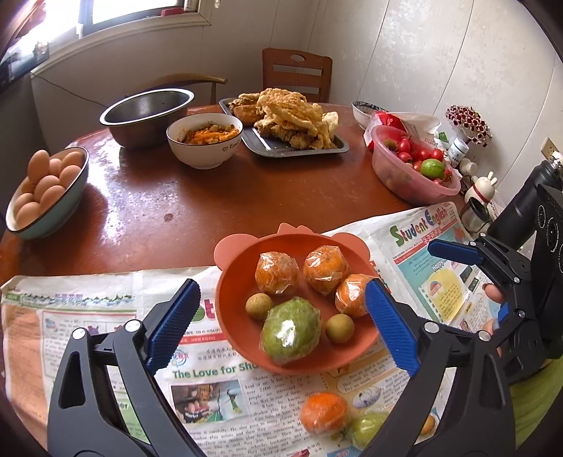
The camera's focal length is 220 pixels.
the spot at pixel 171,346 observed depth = 73 millimetres
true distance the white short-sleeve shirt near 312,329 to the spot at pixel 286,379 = White short-sleeve shirt not found
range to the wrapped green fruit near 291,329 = 138 millimetres
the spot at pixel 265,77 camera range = 849 millimetres
